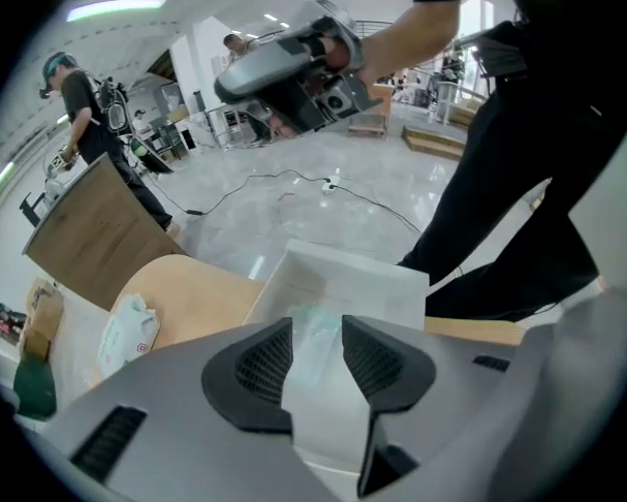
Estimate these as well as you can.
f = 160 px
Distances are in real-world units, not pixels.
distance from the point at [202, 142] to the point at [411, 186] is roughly 12.4 feet
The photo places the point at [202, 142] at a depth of 7.8 feet.
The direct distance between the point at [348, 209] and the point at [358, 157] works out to 3.0 feet.
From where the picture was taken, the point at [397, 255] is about 2.6 feet away.
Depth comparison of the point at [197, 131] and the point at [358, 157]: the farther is the point at [197, 131].
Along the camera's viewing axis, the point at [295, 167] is 4.8 feet out.
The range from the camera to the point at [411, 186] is 3.7 feet.
